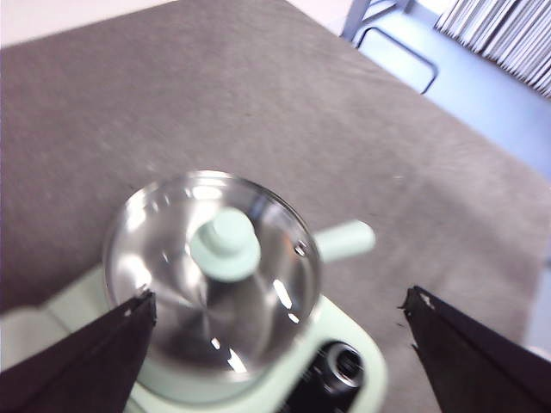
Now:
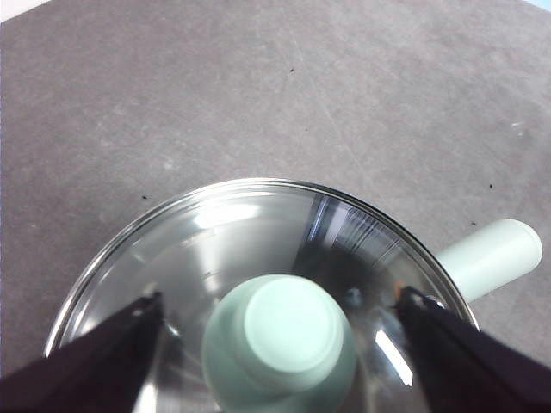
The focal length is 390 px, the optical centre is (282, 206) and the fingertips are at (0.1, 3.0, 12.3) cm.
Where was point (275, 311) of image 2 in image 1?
[227, 221]
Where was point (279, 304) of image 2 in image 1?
[229, 219]
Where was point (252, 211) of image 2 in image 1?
[217, 194]
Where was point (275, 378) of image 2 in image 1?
[223, 244]
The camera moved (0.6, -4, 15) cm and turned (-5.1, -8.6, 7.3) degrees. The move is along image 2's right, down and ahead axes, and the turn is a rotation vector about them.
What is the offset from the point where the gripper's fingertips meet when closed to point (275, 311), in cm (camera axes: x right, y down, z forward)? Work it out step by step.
Match in image 1: (227, 221)
Lens distortion: small
With the camera's turn undone = (227, 221) rotated by (5.1, 8.6, -7.3) degrees = (286, 189)
Disparity in y = 189 − 311 = -122 px
Pixels from centre = 189 − 206 = -17 px
Depth = (focal length × move down − pixels from centre × move ahead) ÷ disparity = (390 × (-4) − (-17) × 15) ÷ (-122) = (-1560 − (-255)) ÷ (-122) = -1305 ÷ (-122) = 10.7 cm
Right of the camera = (x − centre x) × depth ÷ focal length = (275 − 282) × 10.7 ÷ 390 = -0.2 cm
Down from the camera = (y − centre y) × depth ÷ focal length = (311 − 206) × 10.7 ÷ 390 = 2.9 cm
Offset = (right, down, depth) − fingertips = (-0.2, 2.9, 10.7) − (0.1, 3.0, 12.3) = (-0.3, -0.1, -1.6) cm
Would the fingertips close on that exact spot? yes
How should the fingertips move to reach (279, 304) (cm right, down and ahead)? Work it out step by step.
Match in image 1: (229, 219)
Lens distortion: small
With the camera's turn undone = (229, 219) rotated by (5.1, 8.6, -7.3) degrees = (288, 187)
Disparity in y = 187 − 304 = -117 px
Pixels from centre = 187 − 206 = -19 px
Depth = (focal length × move down − pixels from centre × move ahead) ÷ disparity = (390 × (-4) − (-19) × 15) ÷ (-117) = (-1560 − (-285)) ÷ (-117) = -1275 ÷ (-117) = 10.9 cm
Right of the camera = (x − centre x) × depth ÷ focal length = (279 − 282) × 10.9 ÷ 390 = -0.1 cm
Down from the camera = (y − centre y) × depth ÷ focal length = (304 − 206) × 10.9 ÷ 390 = 2.7 cm
Offset = (right, down, depth) − fingertips = (-0.1, 2.7, 10.9) − (0.1, 3.0, 12.3) = (-0.2, -0.3, -1.4) cm
Would the fingertips close on that exact spot? yes
